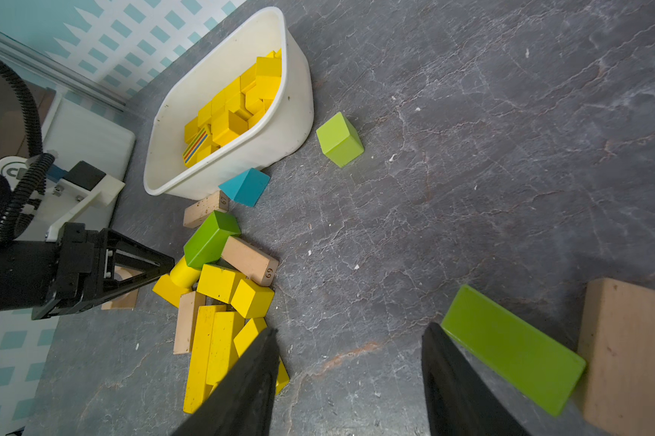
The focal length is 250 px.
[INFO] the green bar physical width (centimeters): 2.8
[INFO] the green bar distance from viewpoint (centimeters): 12.8
